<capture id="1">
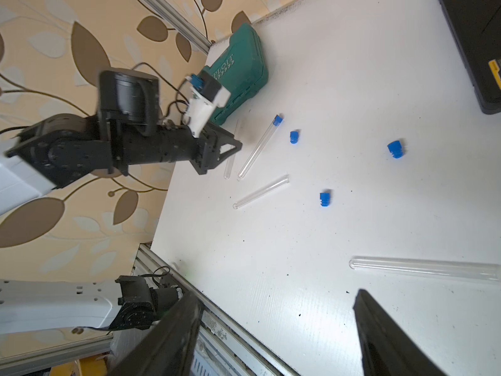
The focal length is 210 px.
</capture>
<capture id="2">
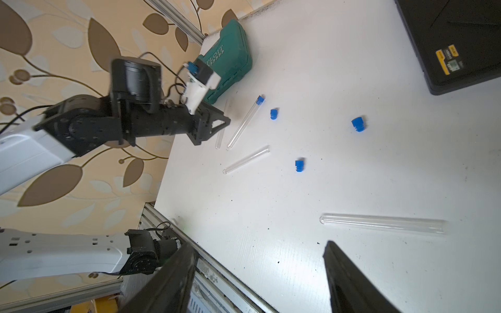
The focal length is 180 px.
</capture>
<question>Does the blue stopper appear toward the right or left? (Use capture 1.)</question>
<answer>Right.</answer>
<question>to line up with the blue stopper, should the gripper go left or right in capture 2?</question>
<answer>Right.</answer>
